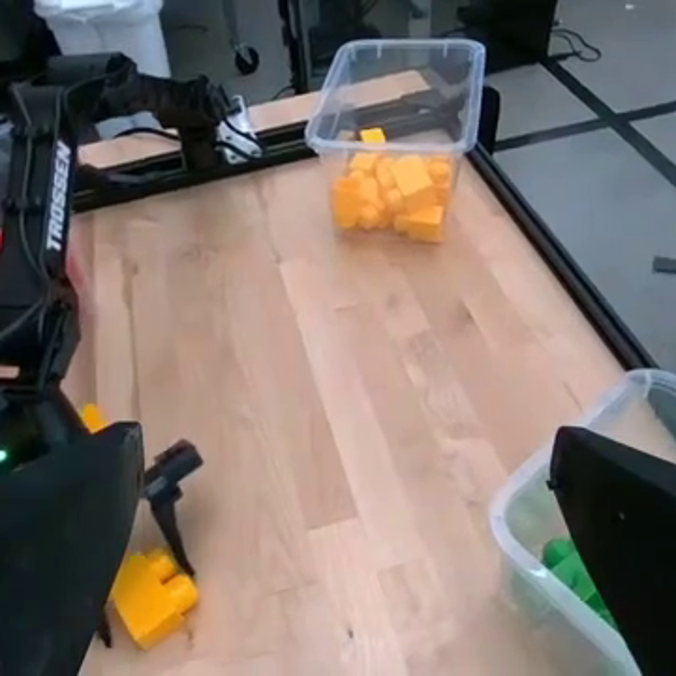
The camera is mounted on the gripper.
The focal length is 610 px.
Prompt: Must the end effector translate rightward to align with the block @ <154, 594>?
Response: no

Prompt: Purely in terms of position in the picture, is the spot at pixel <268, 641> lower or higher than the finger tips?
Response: lower

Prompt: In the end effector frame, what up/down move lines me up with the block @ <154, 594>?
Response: 30.9 centimeters down

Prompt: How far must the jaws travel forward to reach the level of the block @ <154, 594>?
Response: roughly 29.1 centimeters

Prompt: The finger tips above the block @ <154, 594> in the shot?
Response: yes

